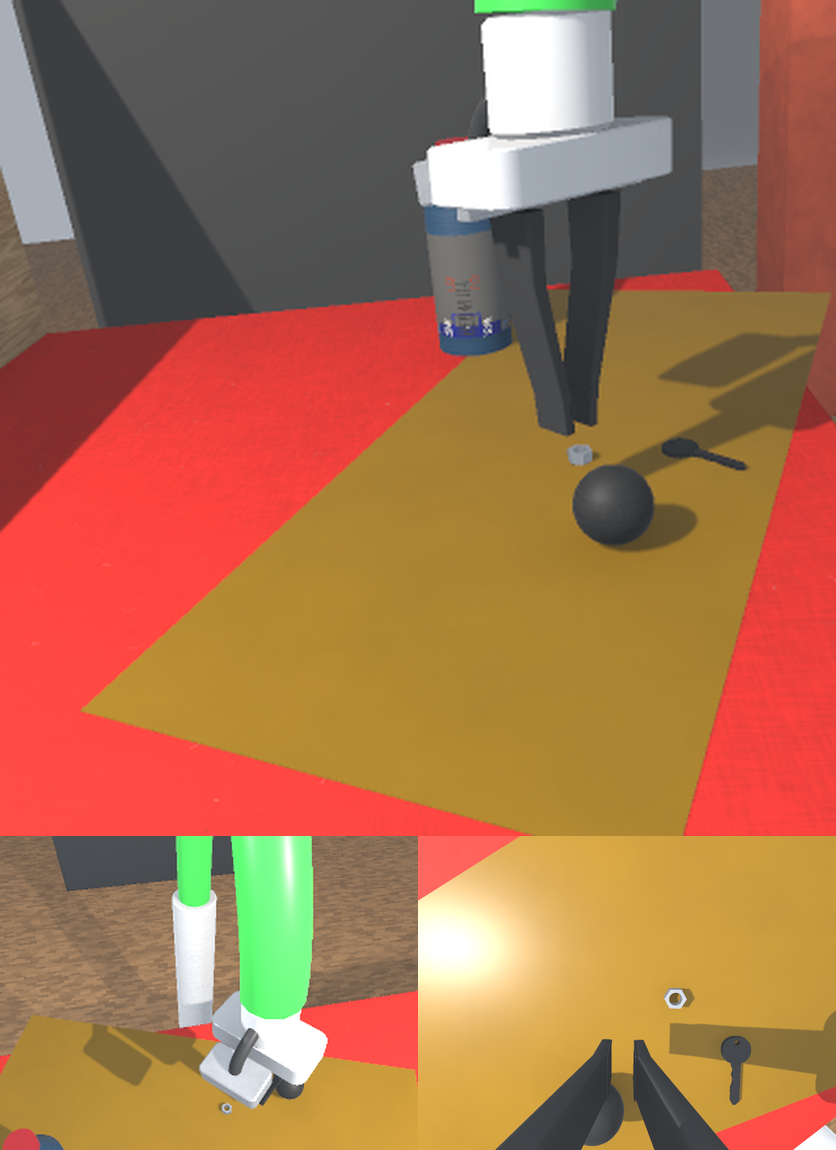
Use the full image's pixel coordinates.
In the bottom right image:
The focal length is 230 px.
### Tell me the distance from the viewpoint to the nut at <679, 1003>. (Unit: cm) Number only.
15.3

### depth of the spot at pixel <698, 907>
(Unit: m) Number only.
0.147

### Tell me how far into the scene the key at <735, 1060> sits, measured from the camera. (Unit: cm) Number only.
16.0

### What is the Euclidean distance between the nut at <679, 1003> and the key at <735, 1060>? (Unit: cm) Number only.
5.9

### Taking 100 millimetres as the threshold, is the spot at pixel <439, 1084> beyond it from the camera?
yes

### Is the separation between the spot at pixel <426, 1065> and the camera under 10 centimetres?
no

